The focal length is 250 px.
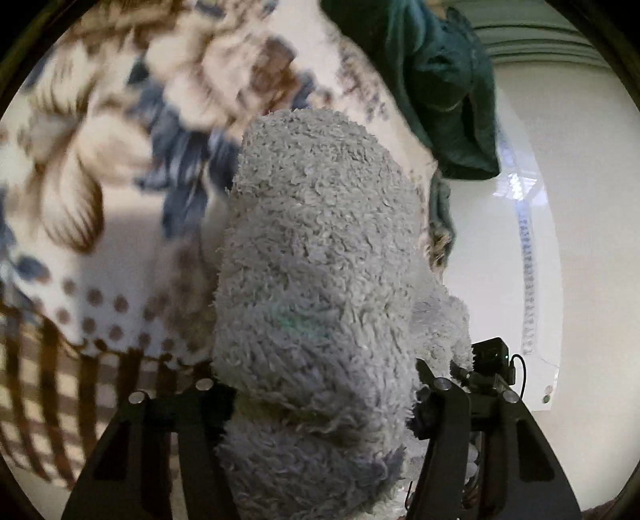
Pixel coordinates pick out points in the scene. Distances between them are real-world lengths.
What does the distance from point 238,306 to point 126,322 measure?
0.101 metres

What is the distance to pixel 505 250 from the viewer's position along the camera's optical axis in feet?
2.380

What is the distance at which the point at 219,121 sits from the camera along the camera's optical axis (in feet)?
0.533

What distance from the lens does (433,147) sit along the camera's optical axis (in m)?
0.685

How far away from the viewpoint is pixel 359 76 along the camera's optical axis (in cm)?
36.3

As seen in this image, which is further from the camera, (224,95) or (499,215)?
(499,215)

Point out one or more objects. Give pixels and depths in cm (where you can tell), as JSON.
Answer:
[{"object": "dark green garment", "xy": [440, 80], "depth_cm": 40.5}, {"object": "grey fluffy pants", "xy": [320, 256]}, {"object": "floral blanket", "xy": [100, 180]}, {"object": "white floor", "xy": [580, 240]}]

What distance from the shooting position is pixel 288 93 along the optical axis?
0.227 m

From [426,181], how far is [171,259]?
2.313 feet

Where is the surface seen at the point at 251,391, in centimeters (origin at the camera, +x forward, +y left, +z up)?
(6.9, 2.3, -3.8)

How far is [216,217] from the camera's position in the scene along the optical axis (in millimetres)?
170

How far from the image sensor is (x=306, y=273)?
79 mm

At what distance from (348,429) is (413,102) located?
0.718 meters

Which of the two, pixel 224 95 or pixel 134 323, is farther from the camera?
pixel 224 95

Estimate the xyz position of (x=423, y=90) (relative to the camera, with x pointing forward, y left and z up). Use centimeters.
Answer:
(45.7, -25.4, 45.8)

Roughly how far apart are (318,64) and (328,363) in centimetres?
39.1

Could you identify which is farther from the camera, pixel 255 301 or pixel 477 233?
pixel 477 233

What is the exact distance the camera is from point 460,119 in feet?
1.812
